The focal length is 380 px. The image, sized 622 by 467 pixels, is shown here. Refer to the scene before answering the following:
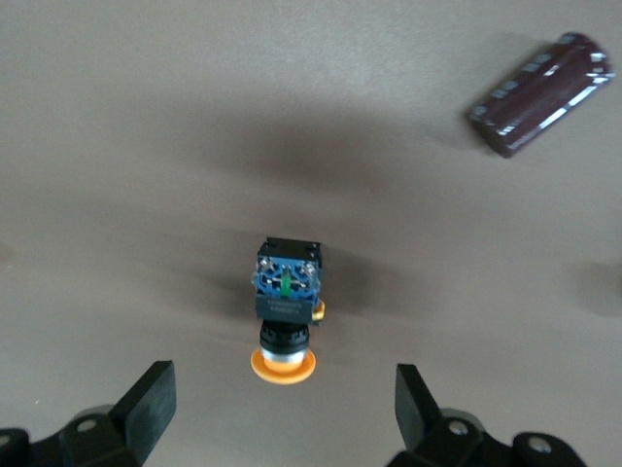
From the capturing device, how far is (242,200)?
0.705 feet

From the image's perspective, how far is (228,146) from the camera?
20.5 centimetres

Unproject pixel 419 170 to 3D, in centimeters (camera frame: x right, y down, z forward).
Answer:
(5.7, -3.5, 20.2)

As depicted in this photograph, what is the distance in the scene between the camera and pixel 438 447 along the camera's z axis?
0.097 meters

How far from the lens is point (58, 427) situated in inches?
11.37

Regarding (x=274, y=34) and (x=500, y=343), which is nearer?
(x=274, y=34)

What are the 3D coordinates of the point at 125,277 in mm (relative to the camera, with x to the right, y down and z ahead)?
(-119, 27, 238)

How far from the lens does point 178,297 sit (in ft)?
0.789

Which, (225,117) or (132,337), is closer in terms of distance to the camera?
(225,117)

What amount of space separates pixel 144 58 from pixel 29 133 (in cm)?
8.2

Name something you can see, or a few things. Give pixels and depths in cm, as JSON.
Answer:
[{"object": "yellow button", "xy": [285, 310], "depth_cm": 20.6}]

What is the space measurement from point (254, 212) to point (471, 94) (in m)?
0.131

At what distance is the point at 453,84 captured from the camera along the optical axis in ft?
0.610

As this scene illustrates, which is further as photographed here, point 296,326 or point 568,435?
point 568,435

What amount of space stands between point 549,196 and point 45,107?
0.279m

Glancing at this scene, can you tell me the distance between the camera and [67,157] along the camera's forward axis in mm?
213

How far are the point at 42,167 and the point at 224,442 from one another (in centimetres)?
22.5

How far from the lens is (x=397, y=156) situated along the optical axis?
200mm
